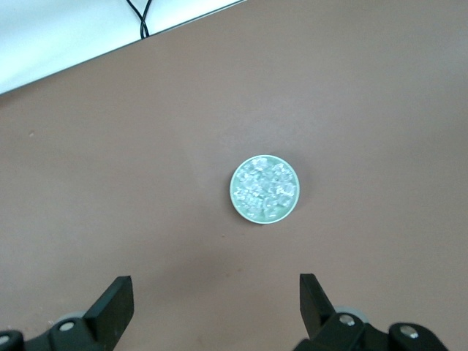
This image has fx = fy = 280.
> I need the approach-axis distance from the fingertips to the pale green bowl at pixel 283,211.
391 mm forward.
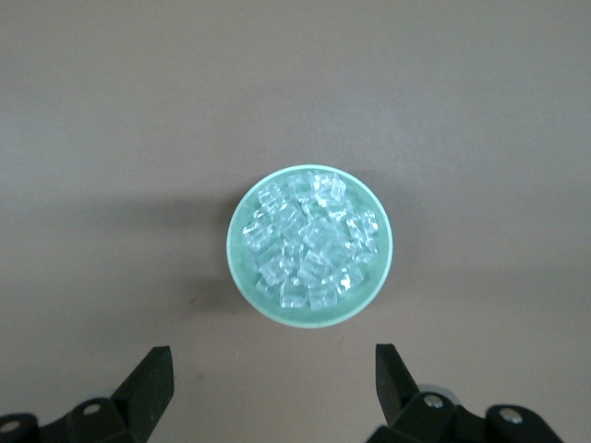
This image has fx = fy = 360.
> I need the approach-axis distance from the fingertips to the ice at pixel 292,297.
141 mm forward.
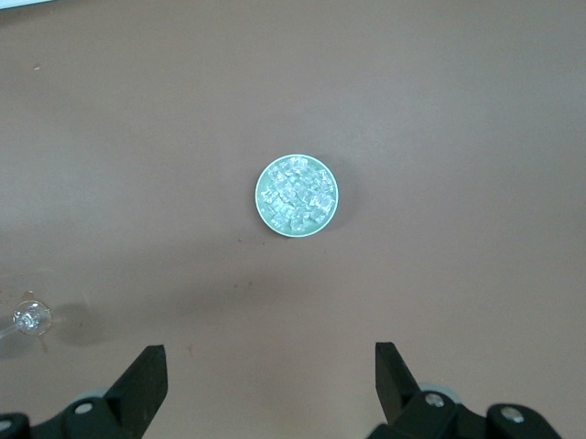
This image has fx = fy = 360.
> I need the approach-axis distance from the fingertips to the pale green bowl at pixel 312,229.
423 mm forward.
